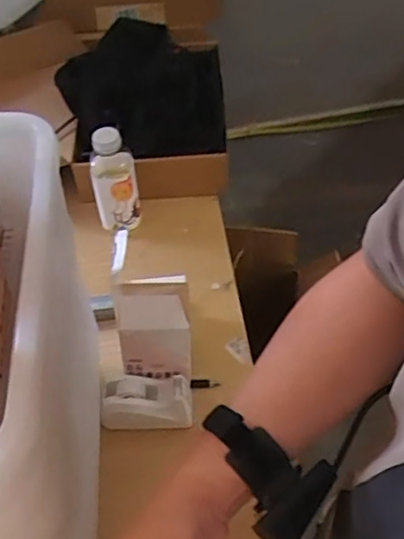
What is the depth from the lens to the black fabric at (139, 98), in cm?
104.4
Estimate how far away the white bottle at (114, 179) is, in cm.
93.1
